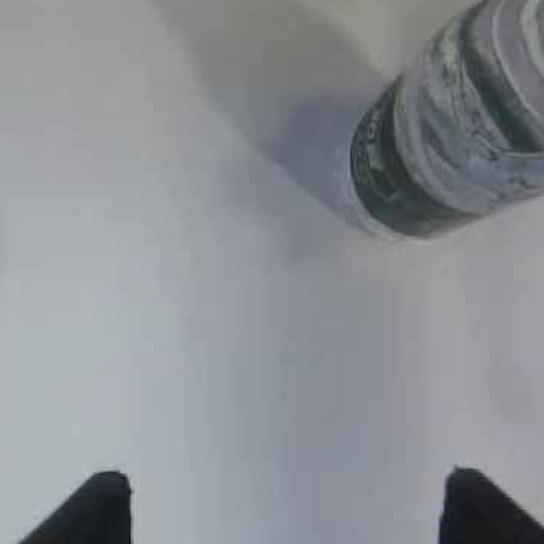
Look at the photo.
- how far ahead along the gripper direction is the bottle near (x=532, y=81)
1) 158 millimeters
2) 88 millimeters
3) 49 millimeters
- 2
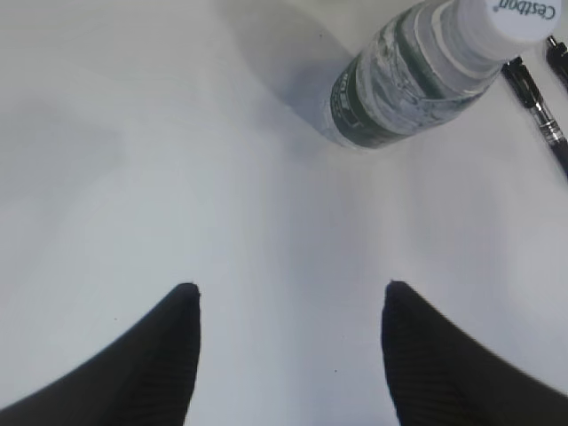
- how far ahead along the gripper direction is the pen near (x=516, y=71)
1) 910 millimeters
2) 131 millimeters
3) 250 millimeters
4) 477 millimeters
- 3
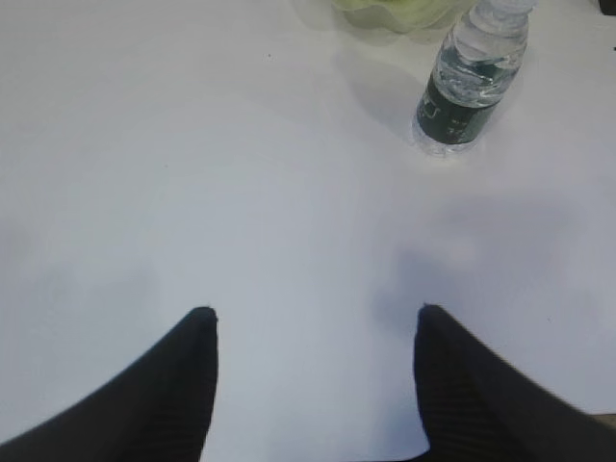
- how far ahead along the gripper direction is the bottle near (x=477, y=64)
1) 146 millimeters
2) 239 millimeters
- 2
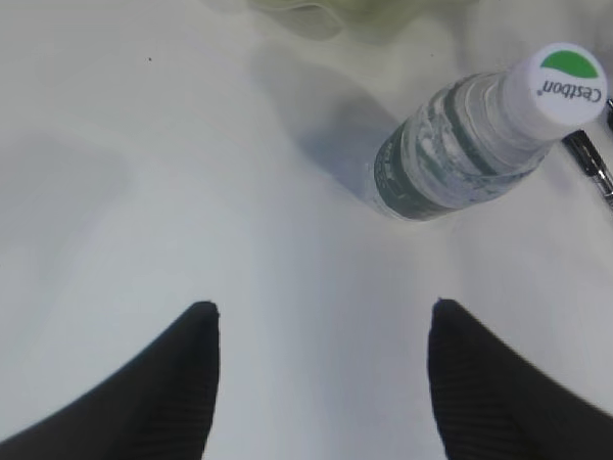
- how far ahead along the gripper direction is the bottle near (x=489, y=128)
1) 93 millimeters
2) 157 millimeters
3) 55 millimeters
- 1
